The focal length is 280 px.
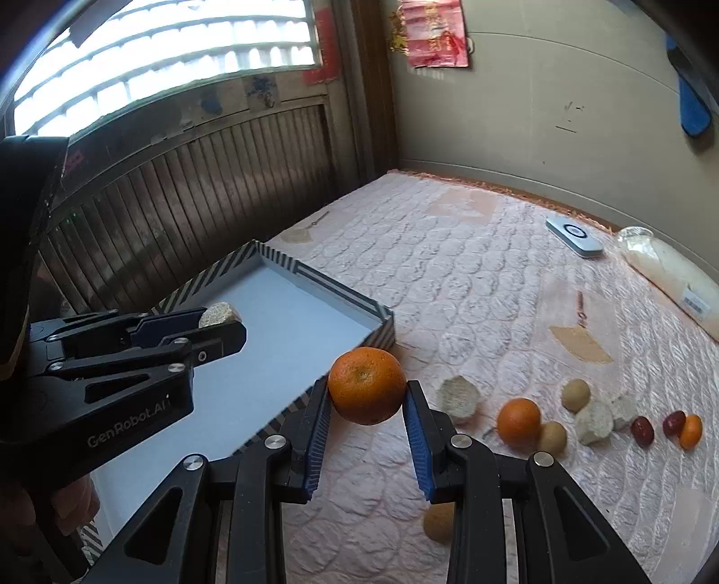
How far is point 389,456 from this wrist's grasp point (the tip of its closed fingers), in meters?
0.065

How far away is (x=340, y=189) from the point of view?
2.124ft

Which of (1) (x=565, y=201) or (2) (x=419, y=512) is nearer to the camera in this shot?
(2) (x=419, y=512)

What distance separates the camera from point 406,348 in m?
0.224

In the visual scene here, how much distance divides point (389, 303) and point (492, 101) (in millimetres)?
620

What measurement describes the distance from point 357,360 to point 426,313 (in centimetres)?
14.7

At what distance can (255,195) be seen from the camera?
466 mm

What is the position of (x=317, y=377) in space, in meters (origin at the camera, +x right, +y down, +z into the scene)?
(-0.035, 0.045, 0.213)

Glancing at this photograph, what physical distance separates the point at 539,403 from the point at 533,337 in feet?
0.222

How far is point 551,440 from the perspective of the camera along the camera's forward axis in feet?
0.439

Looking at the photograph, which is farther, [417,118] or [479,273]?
[417,118]

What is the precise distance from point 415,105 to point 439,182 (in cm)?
31.6

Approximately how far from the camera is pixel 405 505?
0.139 metres

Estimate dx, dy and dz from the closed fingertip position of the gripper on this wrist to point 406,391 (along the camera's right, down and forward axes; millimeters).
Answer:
(19, -5, -12)

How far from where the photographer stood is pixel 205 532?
0.047 m

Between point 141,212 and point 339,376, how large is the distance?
415 mm

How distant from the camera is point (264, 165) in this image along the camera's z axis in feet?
1.489

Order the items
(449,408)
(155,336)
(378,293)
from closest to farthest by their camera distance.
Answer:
1. (155,336)
2. (449,408)
3. (378,293)

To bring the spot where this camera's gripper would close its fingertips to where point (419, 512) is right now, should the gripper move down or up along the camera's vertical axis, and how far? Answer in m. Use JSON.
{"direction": "down", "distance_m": 0.080}

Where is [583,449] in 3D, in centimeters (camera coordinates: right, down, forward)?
(16.1, 9.4, 13.6)

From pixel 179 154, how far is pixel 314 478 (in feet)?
1.555

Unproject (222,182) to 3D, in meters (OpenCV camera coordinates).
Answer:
(-0.243, -0.240, 0.398)

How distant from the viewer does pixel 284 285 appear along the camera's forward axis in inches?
11.96

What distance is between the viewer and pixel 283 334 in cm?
25.0

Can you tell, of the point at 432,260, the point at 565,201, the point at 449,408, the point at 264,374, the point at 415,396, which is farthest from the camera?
the point at 565,201

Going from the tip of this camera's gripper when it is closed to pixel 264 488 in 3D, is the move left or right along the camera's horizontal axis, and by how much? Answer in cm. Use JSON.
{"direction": "left", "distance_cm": 2.6}

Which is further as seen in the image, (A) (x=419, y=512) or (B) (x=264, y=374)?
(B) (x=264, y=374)
